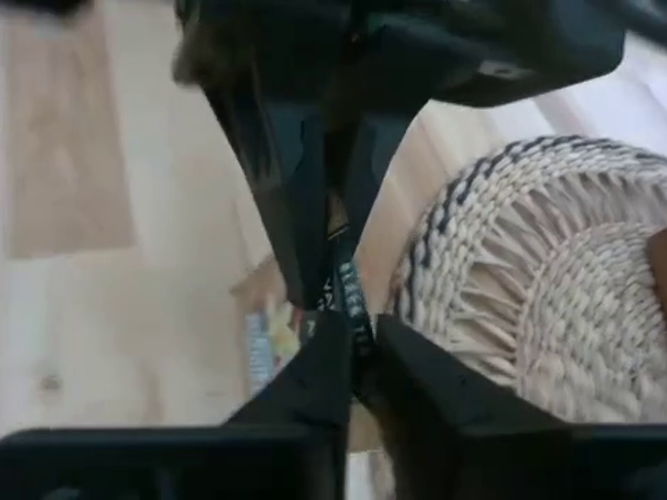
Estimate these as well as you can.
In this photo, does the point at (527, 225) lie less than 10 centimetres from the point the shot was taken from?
no
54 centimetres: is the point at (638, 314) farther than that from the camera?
no
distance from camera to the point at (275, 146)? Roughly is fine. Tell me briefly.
11 centimetres from the camera.
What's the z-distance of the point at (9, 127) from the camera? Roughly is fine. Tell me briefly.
About 19 centimetres.
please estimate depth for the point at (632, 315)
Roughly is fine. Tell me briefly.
The depth is 24 centimetres.
